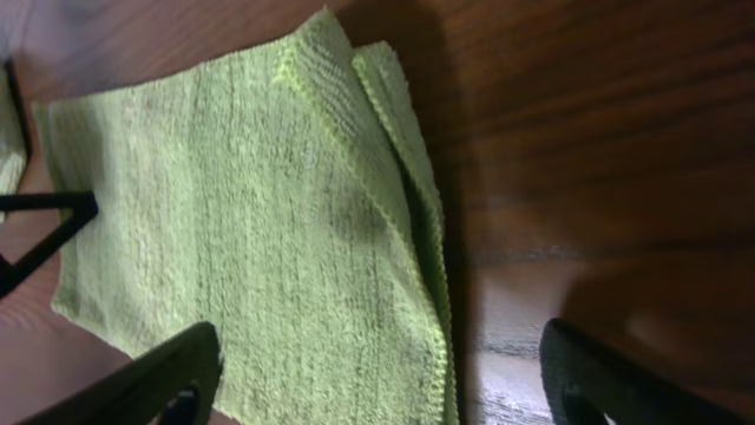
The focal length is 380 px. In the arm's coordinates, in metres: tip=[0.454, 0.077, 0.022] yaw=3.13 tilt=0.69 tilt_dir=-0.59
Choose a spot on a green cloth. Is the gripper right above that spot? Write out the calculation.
Green cloth: at (250, 161)
Where the gripper would land: (420, 322)
Error right in the image ≈ -0.079 m
Error up in the image ≈ 0.050 m
Image right, in the arm's axes = (cos(yaw), sin(yaw)) = (cos(3.13), sin(3.13)) = (-1.000, 0.012)
Image up, in the arm's axes = (-sin(yaw), cos(yaw)) = (-0.012, -1.000)
Move = error right × image right + error up × image up = -0.079 × (-1.000, 0.012) + 0.050 × (-0.012, -1.000) = (0.078, -0.051) m
New position = tip + move = (0.454, 0.077) + (0.078, -0.051) = (0.532, 0.026) m
Length of the move = √(0.078² + (-0.051)²) = 0.093 m
Lined up (within 0.02 m)? 0.093 ≥ 0.02, so no
